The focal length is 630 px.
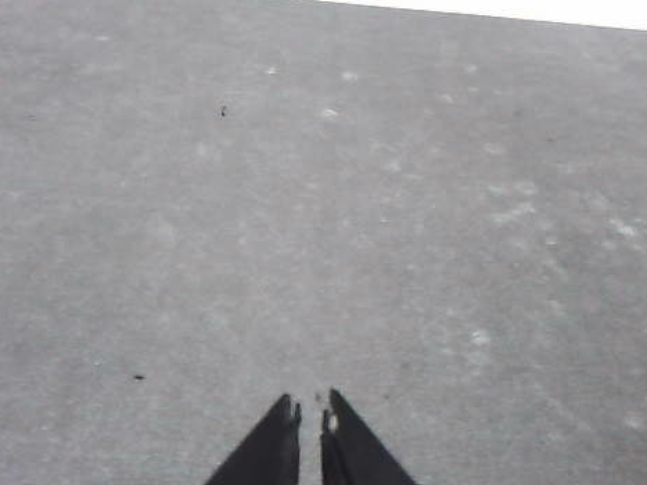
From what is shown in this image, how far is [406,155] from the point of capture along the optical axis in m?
0.432

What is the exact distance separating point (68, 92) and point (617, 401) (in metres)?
0.402

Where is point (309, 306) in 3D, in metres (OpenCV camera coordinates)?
(-0.007, 0.031, 0.299)

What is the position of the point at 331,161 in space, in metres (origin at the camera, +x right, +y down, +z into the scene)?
(0.005, -0.053, 0.416)

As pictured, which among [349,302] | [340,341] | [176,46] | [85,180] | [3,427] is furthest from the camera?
[176,46]

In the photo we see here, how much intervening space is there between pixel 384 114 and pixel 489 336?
0.236 meters

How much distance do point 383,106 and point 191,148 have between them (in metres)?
0.163

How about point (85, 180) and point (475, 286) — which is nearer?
point (475, 286)

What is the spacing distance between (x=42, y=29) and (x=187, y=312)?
1.250 feet

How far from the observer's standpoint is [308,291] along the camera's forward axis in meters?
0.308

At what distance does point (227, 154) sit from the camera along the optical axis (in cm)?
40.9

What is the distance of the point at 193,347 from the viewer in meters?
0.271

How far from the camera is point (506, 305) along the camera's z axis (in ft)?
1.037

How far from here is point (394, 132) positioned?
46.1 centimetres

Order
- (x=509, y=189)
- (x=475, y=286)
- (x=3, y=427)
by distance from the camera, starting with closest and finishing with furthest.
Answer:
(x=3, y=427) < (x=475, y=286) < (x=509, y=189)

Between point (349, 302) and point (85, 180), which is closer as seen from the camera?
point (349, 302)

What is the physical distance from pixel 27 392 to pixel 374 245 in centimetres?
18.5

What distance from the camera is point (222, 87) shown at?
49.1 centimetres

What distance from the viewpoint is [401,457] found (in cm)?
23.6

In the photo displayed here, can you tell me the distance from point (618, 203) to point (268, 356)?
0.263 meters

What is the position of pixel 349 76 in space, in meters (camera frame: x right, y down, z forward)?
(0.022, -0.139, 0.533)

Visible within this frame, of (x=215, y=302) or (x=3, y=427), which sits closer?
(x=3, y=427)

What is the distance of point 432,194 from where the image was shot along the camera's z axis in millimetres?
396
